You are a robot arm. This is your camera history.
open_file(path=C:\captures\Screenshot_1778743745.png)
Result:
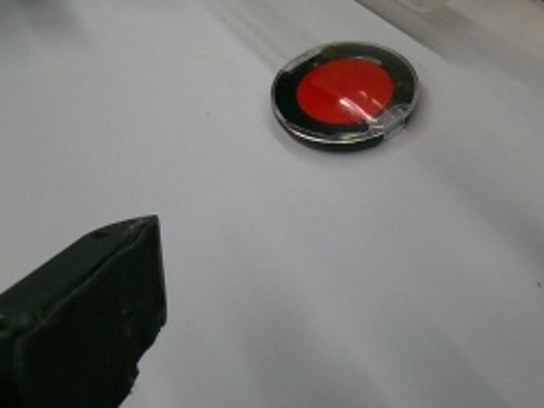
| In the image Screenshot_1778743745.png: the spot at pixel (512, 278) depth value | 139 mm |
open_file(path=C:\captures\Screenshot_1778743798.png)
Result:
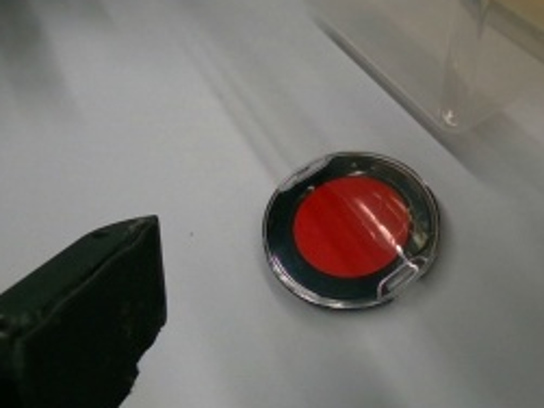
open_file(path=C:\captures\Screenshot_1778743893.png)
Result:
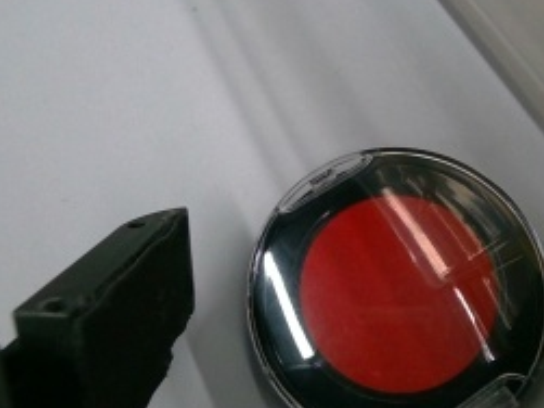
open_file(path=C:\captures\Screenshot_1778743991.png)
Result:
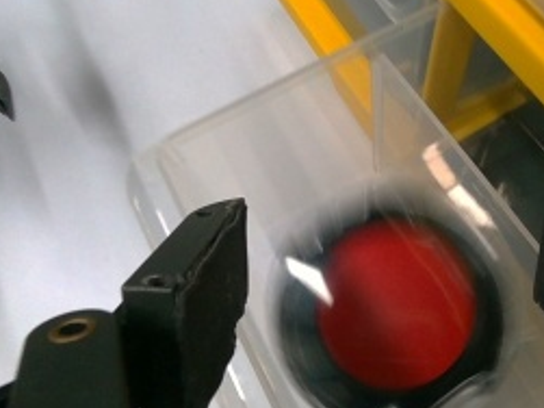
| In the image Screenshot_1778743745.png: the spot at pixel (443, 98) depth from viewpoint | 191 mm |
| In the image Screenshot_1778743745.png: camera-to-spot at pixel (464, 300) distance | 138 mm |
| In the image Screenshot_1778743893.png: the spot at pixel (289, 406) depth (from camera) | 91 mm |
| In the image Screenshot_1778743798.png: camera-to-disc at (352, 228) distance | 161 mm |
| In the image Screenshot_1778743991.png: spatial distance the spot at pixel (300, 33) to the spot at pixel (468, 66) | 128 mm |
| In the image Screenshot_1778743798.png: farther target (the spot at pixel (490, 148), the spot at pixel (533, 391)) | the spot at pixel (490, 148) |
